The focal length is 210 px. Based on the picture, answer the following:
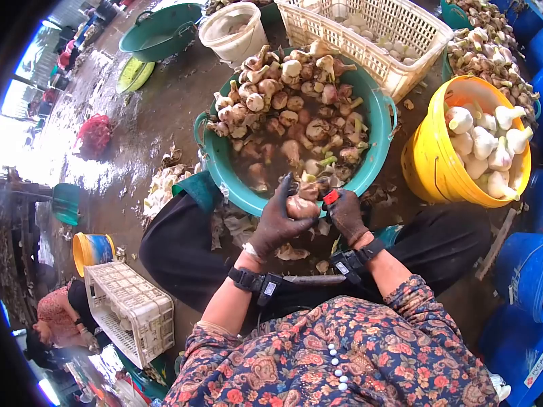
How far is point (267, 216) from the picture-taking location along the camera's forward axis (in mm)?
387

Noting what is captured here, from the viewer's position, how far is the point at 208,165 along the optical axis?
0.610 m

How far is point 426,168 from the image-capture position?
403mm

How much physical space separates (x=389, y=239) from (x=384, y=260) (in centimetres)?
13.8

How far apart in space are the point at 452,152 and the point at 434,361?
13.32 inches

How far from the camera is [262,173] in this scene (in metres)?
0.633

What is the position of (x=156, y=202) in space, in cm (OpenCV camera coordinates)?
(-44.5, -0.6, 72.2)

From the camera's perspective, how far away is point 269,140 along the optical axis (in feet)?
2.074

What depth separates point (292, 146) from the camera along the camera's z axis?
605 mm

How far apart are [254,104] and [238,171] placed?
8.48 inches

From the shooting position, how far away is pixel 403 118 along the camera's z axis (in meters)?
0.597

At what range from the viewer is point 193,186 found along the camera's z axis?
0.581 m

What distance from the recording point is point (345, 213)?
347 millimetres

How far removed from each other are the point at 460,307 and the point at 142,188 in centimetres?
156.2

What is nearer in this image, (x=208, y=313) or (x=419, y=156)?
(x=208, y=313)

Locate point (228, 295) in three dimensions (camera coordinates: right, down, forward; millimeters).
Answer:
(-79, 154, 329)

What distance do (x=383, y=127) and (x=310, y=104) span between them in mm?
241

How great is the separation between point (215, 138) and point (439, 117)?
60.7 cm

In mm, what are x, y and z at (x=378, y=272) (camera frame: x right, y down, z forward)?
(183, 123, 318)
